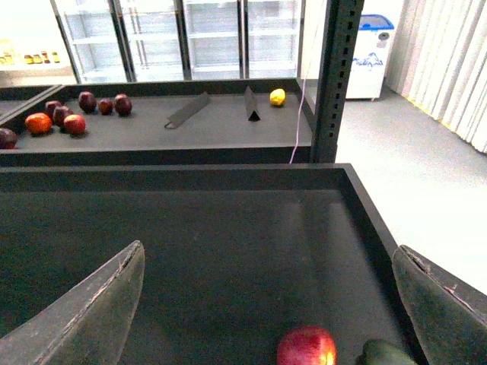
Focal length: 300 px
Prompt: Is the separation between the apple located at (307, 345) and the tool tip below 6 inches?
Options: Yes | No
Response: No

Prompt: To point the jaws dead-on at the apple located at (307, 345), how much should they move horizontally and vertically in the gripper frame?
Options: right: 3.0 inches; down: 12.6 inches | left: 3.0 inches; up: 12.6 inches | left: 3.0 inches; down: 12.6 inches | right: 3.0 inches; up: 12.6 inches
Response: right: 3.0 inches; down: 12.6 inches

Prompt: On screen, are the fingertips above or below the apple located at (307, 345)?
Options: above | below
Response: above

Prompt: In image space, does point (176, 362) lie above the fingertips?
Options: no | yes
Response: no

